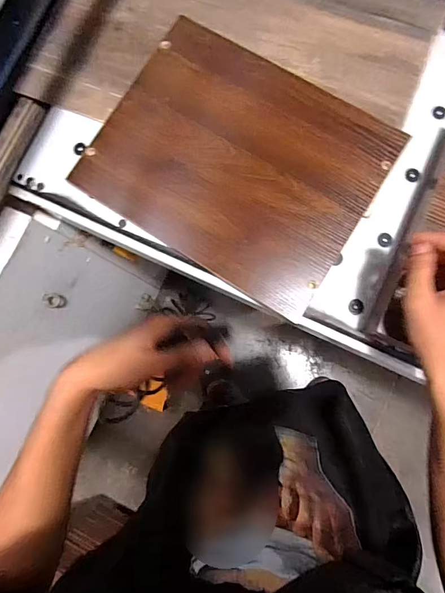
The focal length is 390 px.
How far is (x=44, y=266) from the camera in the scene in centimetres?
70.1

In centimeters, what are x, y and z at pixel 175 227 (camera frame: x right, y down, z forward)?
(-6.5, -9.6, 54.4)

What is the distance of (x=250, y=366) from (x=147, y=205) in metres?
1.007

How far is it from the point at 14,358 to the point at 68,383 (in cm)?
45.9

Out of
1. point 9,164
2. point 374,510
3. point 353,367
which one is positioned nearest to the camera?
point 374,510

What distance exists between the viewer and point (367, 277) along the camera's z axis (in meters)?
0.523

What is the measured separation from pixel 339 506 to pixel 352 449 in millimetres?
120

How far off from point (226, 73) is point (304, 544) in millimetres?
558

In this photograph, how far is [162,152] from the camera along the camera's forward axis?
1.790ft

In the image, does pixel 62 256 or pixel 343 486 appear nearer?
pixel 343 486

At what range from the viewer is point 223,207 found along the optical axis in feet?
1.766

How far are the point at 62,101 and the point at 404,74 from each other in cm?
49.2

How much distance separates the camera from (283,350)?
4.784ft

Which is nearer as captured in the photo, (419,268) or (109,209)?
(419,268)

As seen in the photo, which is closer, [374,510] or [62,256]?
[374,510]

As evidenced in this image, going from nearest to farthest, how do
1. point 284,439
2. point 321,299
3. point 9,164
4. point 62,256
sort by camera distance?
point 284,439 < point 321,299 < point 9,164 < point 62,256

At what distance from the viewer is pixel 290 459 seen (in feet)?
1.276

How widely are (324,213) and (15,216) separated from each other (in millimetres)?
465

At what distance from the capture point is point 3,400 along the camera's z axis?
0.789 meters

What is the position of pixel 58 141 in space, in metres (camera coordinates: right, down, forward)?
(-0.238, -0.225, 0.565)

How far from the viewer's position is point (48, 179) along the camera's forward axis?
56.4cm

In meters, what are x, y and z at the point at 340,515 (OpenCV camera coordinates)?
(0.097, 0.181, 0.328)

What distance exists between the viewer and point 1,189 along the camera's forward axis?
599 mm
